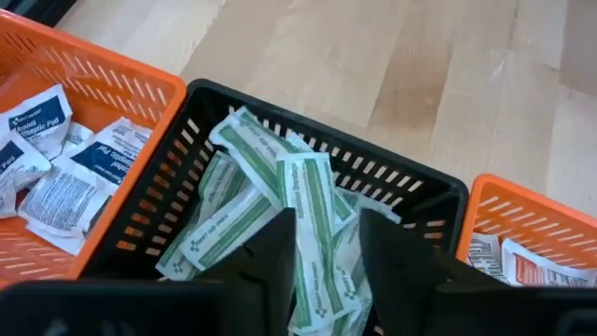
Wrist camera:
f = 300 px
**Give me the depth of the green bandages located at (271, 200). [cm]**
Around 15.9 cm.

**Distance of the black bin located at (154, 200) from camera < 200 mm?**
Yes.

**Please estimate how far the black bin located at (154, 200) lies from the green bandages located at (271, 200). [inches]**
Around 2.3 in.

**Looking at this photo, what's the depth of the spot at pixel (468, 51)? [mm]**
Around 247 mm.

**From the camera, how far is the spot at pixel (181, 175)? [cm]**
Around 16.7 cm.

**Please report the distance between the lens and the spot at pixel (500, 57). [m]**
Around 0.249 m.

